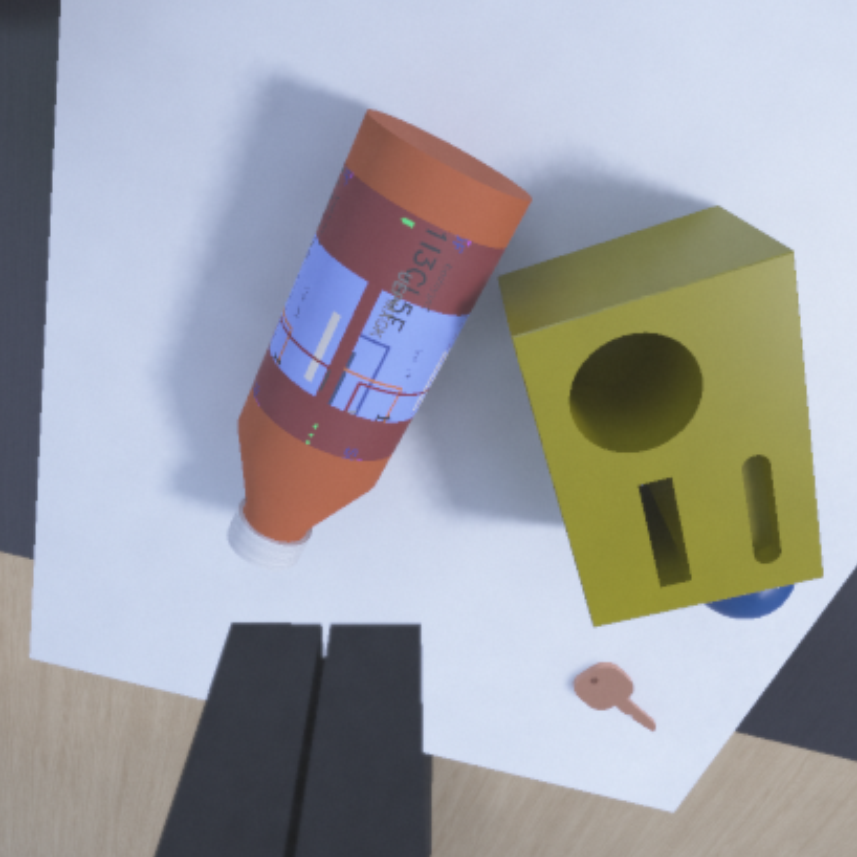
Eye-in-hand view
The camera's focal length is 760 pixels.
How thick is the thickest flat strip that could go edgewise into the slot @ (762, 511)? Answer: Approximately 0.8 cm
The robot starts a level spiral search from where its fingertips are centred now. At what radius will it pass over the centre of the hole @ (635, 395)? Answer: Approximately 7.3 cm
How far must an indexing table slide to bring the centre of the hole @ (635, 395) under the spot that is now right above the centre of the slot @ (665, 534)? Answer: Approximately 5.1 cm
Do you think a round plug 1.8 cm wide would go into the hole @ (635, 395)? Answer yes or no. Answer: Yes
